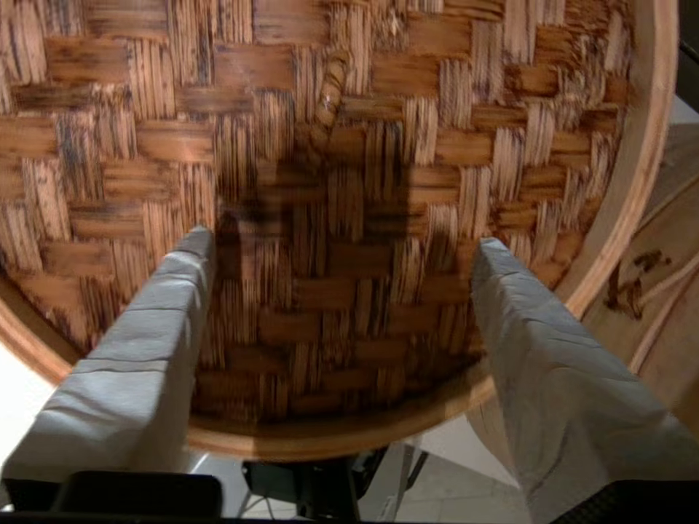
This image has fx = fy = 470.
<question>Work out how far the lid located at <276, 181> is from the camera's viewpoint. Use cm. Format: JSON</question>
<answer>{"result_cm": 16.1}</answer>
<question>Now determine: the surface at <70, 262> or the surface at <356, 442>, which is farther from the camera? Format: JSON</question>
<answer>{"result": "surface at <356, 442>"}</answer>
<question>The surface at <247, 121> — depth (cm)? Format: JSON</question>
<answer>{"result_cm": 15.4}</answer>
<question>What's the z-distance of the surface at <425, 128> from the camera (cm)? Format: JSON</question>
<answer>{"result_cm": 17.0}</answer>
<question>Is the gap between the camera and the surface at <685, 275> smaller than 40cm? Format: JSON</question>
<answer>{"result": true}</answer>
<question>Work out how far the surface at <132, 259> is from the camera's viewpoint. Use cm. Format: JSON</question>
<answer>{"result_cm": 16.0}</answer>
